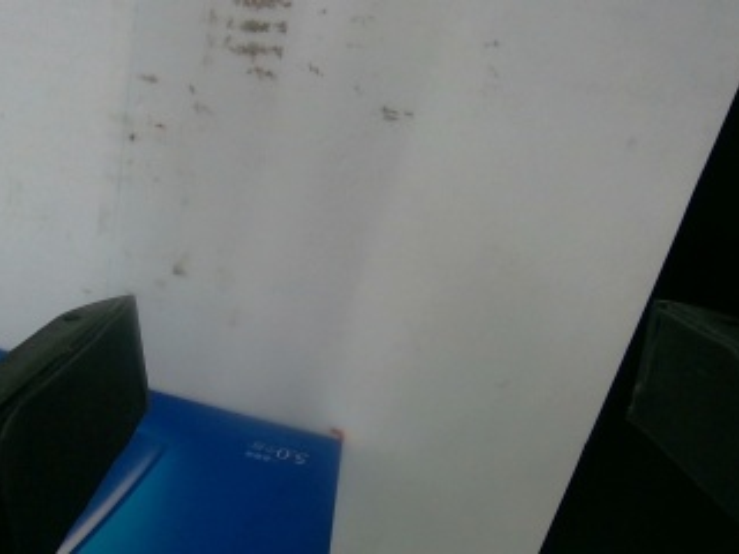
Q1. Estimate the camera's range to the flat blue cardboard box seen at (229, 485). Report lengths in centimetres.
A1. 24 centimetres

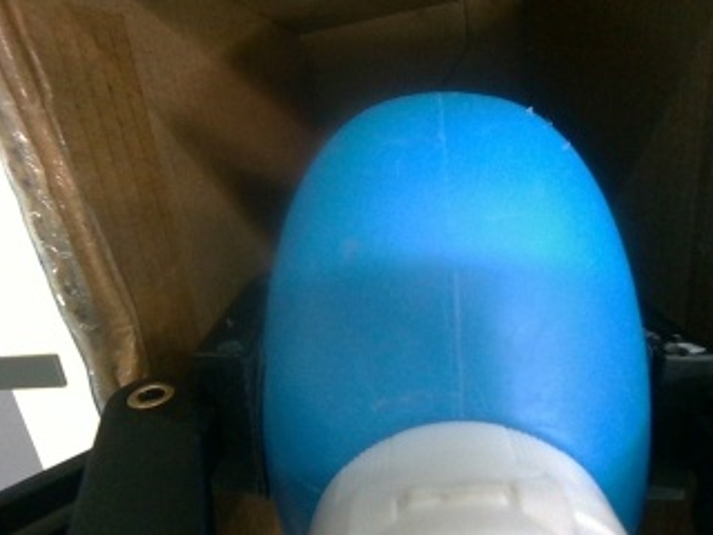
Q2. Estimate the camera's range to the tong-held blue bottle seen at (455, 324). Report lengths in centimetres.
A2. 7 centimetres

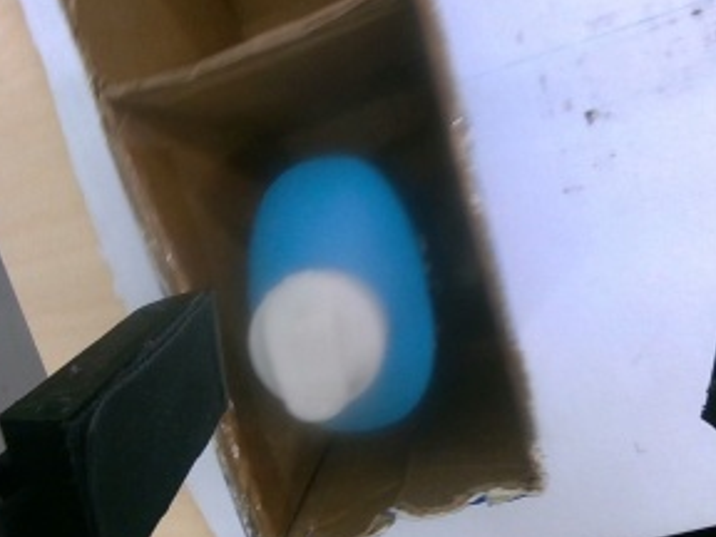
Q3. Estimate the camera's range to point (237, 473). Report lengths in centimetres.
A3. 17 centimetres

